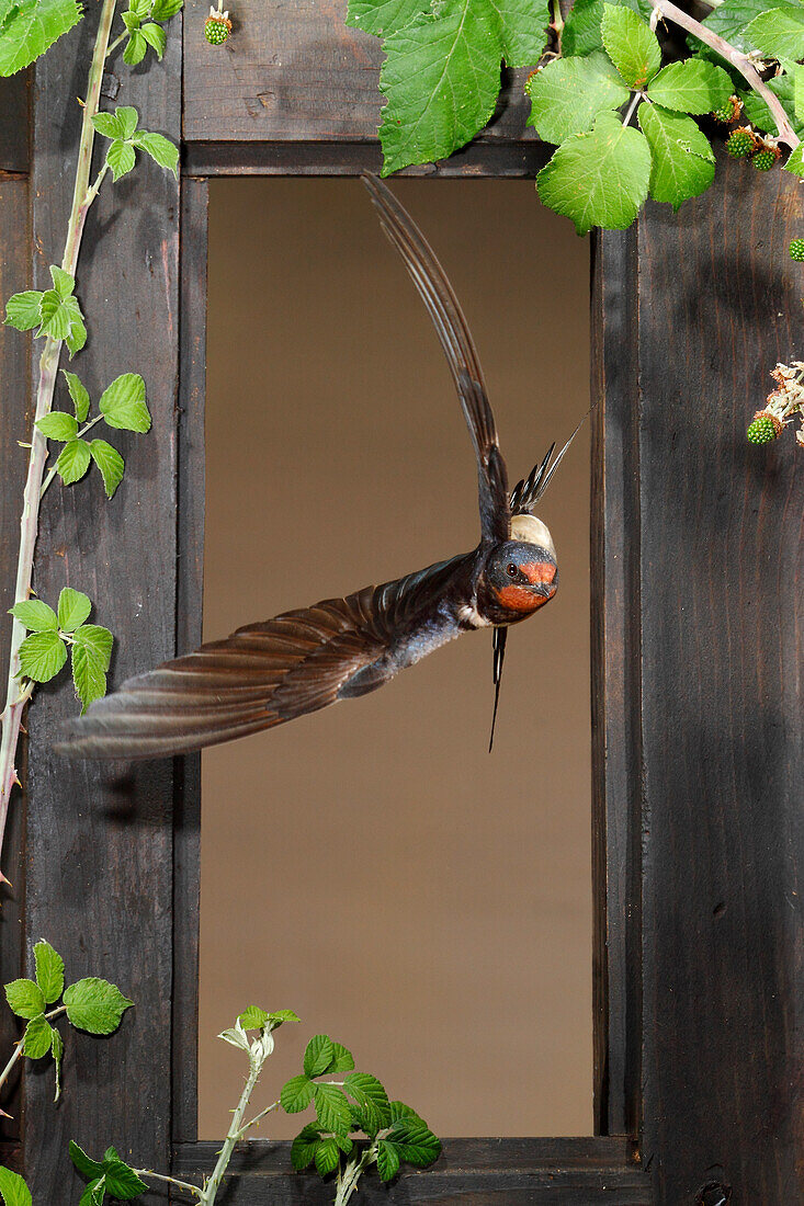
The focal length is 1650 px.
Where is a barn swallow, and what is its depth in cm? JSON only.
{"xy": [364, 617], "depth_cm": 56.3}
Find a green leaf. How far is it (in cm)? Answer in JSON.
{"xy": [599, 177], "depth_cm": 55.8}
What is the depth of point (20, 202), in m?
0.613
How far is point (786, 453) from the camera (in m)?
0.604
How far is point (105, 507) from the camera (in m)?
0.596
